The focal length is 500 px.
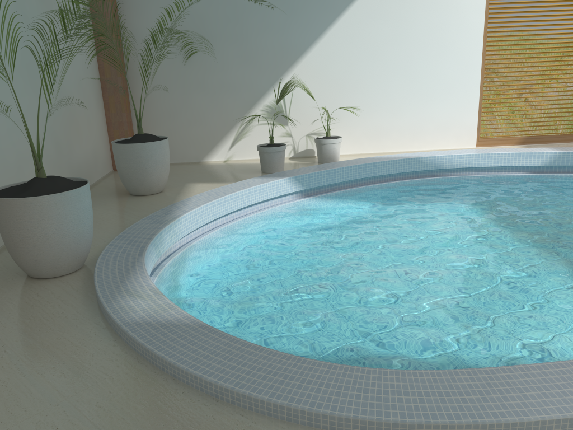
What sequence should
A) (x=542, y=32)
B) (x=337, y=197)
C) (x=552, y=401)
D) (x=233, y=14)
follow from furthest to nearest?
(x=542, y=32)
(x=233, y=14)
(x=337, y=197)
(x=552, y=401)

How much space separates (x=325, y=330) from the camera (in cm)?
325

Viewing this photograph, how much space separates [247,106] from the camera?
25.1 ft

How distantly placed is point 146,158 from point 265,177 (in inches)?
57.6

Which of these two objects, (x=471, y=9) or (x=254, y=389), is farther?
(x=471, y=9)

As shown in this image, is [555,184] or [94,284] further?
[555,184]

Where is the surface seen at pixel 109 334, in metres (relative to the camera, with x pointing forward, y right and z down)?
(2.81, -1.00, 0.68)

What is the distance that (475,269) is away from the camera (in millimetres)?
4093

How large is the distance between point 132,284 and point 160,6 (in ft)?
17.4

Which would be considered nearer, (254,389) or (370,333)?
(254,389)

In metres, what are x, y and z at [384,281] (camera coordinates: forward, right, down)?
(3.94, 0.78, 0.53)

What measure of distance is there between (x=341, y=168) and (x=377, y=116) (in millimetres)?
1584

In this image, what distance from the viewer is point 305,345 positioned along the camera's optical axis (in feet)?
10.1

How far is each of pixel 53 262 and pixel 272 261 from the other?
5.87 feet

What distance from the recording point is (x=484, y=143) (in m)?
8.14

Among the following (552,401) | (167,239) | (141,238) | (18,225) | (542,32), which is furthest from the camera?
(542,32)

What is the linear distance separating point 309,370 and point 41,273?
2294mm

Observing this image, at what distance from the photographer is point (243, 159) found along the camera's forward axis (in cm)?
786

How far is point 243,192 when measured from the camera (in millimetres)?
5676

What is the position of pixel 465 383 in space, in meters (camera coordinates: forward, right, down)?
(2.12, 0.77, 0.72)

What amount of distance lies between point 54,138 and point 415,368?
4.58 m

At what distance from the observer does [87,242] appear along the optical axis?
3.70 metres

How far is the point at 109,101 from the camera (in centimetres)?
721
